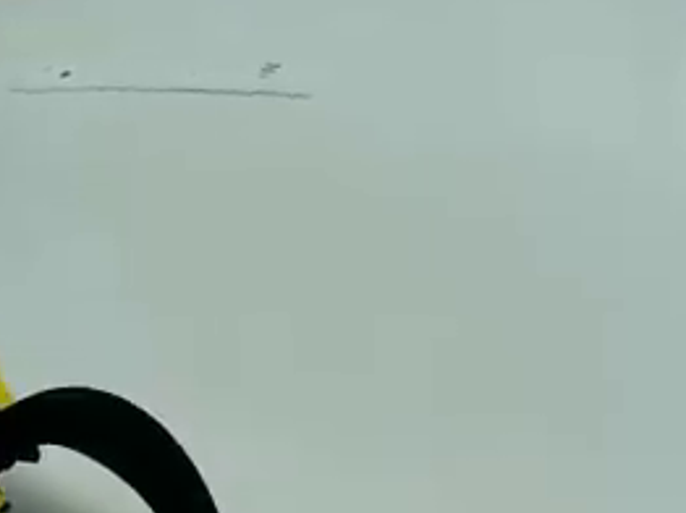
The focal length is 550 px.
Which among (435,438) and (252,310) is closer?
(435,438)

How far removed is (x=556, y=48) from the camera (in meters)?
0.430

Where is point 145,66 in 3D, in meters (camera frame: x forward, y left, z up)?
(0.432, 0.160, 0.166)

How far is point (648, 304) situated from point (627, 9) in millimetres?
449

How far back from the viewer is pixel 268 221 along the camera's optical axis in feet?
0.926

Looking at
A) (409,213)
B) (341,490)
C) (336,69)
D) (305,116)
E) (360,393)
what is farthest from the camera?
(336,69)

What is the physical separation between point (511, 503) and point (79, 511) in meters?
0.158

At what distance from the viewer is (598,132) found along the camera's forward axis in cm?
33.8

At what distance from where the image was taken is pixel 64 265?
0.869 ft

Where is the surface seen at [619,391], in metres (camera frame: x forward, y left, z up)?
(0.207, -0.119, -0.051)

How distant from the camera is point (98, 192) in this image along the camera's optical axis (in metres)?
0.309

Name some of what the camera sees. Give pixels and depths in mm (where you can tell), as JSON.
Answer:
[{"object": "table", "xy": [514, 268], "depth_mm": 255}, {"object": "cable", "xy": [121, 438]}, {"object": "thin printed strip", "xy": [161, 90], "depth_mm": 398}]

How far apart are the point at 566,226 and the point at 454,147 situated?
0.085 meters

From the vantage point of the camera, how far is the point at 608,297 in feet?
0.792

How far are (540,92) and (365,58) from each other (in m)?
0.135

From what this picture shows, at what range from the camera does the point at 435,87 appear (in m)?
0.376

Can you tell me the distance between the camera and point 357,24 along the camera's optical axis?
0.462 meters

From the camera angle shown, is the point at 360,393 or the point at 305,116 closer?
the point at 360,393
